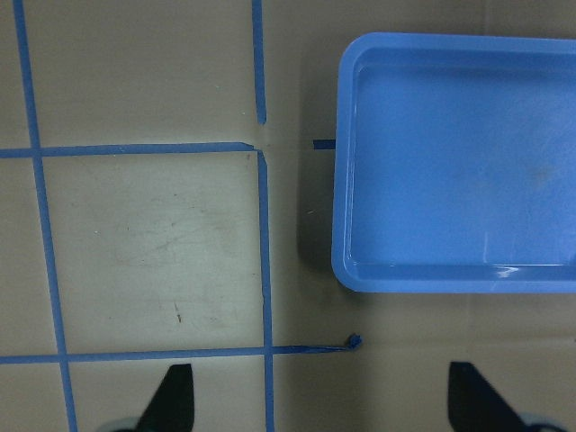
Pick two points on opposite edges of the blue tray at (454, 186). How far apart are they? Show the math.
True size ≈ 26.5 cm
Opposite edges: (454, 36), (454, 292)
Size in the image = 292 − 36 = 256 px
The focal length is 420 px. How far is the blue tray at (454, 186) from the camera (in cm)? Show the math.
Depth = focal length × true size ÷ size in the image = 420 × 26.5 ÷ 256 = 43.5 cm
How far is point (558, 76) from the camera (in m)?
0.45
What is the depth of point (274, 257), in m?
0.48
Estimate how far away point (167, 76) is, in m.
0.44
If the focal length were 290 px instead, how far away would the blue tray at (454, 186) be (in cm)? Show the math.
Depth = focal length × true size ÷ size in the image = 290 × 26.5 ÷ 256 = 30.0 cm
